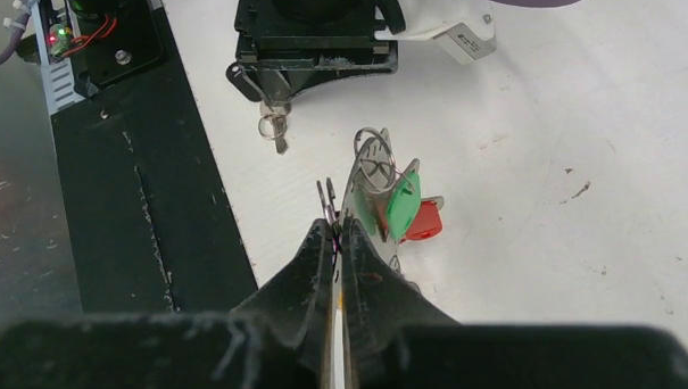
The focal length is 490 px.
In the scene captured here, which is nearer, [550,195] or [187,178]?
[550,195]

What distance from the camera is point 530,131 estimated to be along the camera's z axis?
35.9 centimetres

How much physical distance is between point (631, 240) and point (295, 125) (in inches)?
9.97

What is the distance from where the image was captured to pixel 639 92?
0.356 meters

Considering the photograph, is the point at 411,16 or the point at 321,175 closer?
the point at 411,16

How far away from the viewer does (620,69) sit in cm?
36.4

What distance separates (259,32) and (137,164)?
18.1 centimetres

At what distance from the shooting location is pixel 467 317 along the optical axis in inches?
12.73

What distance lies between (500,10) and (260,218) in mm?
258

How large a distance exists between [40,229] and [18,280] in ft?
0.136

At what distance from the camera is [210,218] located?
1.244ft

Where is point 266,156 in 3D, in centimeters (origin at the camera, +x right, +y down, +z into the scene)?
(-6.1, -3.0, 38.6)

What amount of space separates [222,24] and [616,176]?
34.6cm

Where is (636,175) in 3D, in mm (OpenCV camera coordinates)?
(202, -13, 337)

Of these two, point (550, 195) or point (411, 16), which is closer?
point (411, 16)

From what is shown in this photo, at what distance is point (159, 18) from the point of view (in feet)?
1.485

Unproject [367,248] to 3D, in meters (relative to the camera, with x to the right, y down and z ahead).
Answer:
(0.006, 0.012, 0.115)

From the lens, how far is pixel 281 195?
37.4cm

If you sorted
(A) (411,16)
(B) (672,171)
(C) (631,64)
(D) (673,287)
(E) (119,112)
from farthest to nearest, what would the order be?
(E) (119,112) → (C) (631,64) → (B) (672,171) → (D) (673,287) → (A) (411,16)

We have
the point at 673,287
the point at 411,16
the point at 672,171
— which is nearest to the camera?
the point at 411,16

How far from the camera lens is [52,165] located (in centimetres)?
41.5

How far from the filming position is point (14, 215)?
40.3 cm

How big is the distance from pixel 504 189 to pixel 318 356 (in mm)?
323
